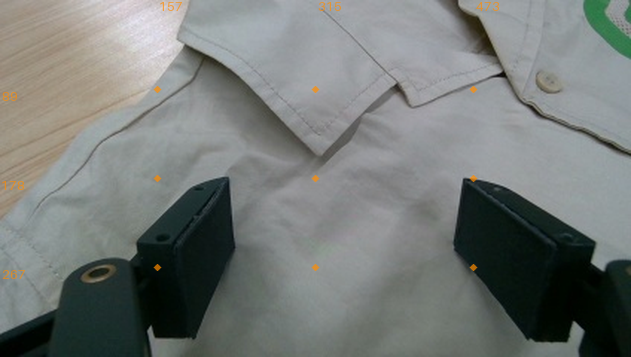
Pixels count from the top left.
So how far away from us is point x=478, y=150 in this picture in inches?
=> 4.5
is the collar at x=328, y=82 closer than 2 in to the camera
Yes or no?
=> No.
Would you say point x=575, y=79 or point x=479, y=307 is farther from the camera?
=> point x=575, y=79
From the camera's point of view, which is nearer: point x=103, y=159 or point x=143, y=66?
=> point x=103, y=159
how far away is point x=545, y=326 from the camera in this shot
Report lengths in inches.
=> 2.4
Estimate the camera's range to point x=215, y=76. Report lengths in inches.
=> 5.3
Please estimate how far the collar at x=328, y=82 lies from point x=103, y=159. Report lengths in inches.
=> 3.2
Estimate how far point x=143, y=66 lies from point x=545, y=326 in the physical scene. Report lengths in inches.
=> 6.6
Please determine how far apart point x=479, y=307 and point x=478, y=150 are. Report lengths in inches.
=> 2.1
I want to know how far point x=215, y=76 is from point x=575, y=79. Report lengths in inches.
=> 5.8
